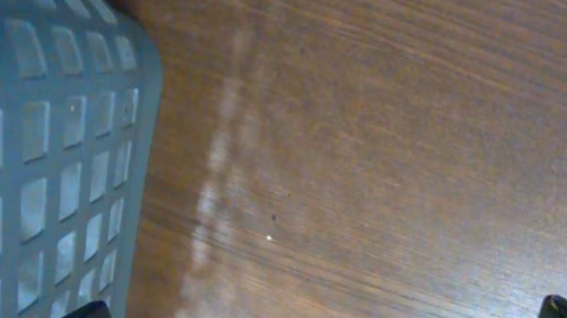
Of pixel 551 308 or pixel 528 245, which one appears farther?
pixel 528 245

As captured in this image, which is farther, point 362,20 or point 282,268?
point 282,268

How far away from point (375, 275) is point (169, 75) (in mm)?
189

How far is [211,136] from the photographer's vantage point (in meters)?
0.290

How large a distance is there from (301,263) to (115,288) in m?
0.130

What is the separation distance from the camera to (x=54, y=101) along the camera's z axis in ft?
0.599

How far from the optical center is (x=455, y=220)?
255 millimetres

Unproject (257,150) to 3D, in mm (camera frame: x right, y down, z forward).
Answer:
(-16, -5, 282)

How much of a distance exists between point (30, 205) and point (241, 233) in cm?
14.1

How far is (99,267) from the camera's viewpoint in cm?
26.1

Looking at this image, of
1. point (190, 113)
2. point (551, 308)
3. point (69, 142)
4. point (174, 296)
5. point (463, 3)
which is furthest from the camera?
point (174, 296)

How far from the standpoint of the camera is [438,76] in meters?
0.239

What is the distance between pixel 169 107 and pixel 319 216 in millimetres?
123

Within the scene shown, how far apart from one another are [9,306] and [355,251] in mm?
186

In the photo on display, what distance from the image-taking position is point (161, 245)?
0.323m

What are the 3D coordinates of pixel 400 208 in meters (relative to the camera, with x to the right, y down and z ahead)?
(0.074, 0.031, 0.263)

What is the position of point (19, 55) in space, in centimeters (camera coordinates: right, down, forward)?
(-9.4, -3.7, 16.4)

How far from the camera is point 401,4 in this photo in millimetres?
236

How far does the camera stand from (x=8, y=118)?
16.1 centimetres

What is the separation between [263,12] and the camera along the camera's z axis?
260mm

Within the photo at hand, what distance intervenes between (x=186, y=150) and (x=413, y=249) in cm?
16.5

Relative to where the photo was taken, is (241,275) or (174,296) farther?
(174,296)

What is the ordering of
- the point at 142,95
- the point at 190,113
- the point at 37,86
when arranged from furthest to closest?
the point at 190,113, the point at 142,95, the point at 37,86
